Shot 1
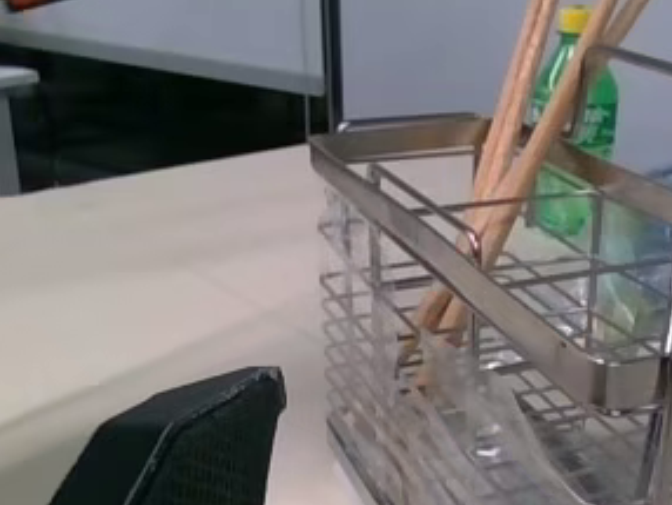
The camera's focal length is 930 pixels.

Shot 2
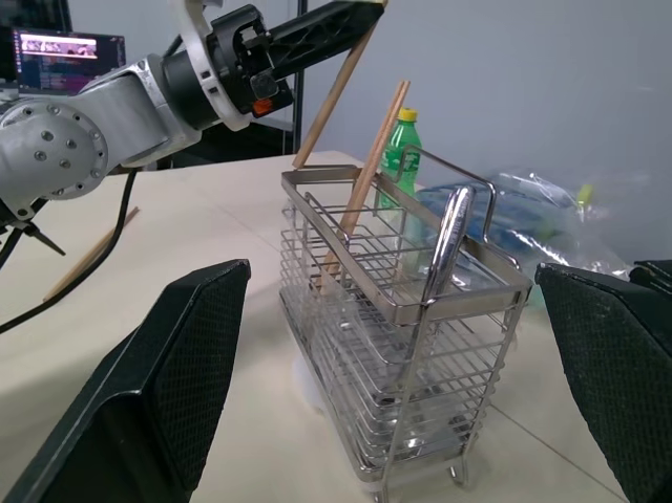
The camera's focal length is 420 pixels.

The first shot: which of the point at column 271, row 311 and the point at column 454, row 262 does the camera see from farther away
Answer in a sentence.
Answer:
The point at column 271, row 311 is more distant.
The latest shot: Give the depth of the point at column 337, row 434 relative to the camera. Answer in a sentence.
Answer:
It's about 28.5 cm away.
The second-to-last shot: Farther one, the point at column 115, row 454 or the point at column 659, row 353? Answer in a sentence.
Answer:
The point at column 659, row 353 is further.
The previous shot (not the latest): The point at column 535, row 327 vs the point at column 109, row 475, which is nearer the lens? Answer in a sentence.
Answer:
It's the point at column 109, row 475.
